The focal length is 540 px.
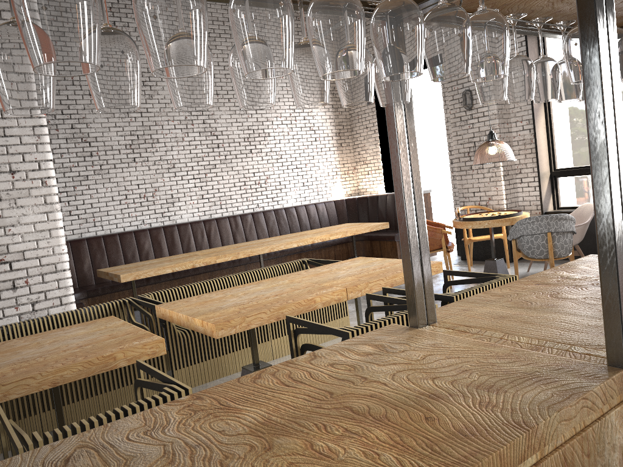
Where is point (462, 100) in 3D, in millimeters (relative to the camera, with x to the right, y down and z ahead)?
(2256, -1819, 8049)

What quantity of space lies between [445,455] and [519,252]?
17.7 ft

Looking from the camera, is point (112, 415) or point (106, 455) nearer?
point (106, 455)

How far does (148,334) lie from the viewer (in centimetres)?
311

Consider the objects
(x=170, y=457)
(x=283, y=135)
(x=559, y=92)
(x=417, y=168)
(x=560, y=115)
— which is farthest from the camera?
(x=283, y=135)

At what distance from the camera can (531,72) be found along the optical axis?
167 centimetres

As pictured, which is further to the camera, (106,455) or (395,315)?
(395,315)

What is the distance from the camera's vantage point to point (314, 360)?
1.41 metres

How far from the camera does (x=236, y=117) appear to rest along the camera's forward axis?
30.6ft

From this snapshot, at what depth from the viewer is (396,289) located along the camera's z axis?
365cm

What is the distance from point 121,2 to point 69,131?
216 centimetres

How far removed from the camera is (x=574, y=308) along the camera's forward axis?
1595mm

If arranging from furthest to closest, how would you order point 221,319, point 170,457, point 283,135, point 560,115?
point 283,135 → point 560,115 → point 221,319 → point 170,457

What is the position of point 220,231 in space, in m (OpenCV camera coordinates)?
(-1.44, 0.14, 8.57)

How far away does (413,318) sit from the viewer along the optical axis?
160cm

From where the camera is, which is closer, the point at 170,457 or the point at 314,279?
the point at 170,457

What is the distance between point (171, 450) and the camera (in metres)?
1.01

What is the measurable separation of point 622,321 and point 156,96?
8.30 m

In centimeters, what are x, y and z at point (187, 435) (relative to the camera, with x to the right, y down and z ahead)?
(-24, 42, 106)

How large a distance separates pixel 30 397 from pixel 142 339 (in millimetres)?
1257

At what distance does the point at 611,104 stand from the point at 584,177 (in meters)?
7.16

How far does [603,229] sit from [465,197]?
7501 mm

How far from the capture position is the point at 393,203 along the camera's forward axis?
9.50 metres
